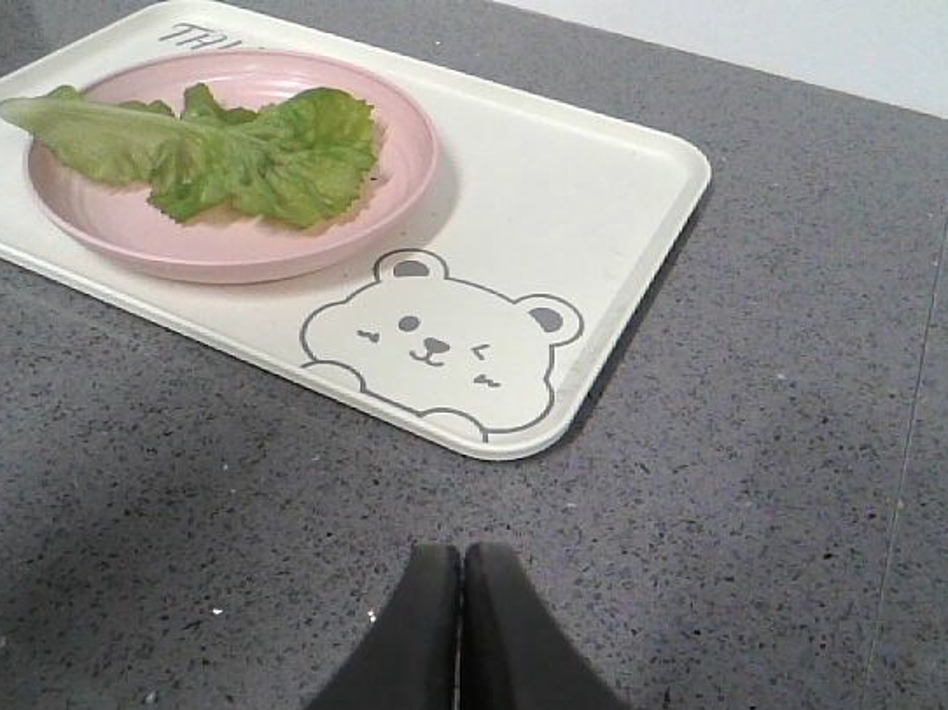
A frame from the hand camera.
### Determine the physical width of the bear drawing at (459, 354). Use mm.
103 mm.

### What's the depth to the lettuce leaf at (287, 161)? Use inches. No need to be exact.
17 in.

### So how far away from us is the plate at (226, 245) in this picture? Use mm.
412 mm.

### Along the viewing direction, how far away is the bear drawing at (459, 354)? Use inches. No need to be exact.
15 in.

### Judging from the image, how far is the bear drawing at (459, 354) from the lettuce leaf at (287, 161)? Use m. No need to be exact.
0.15 m.

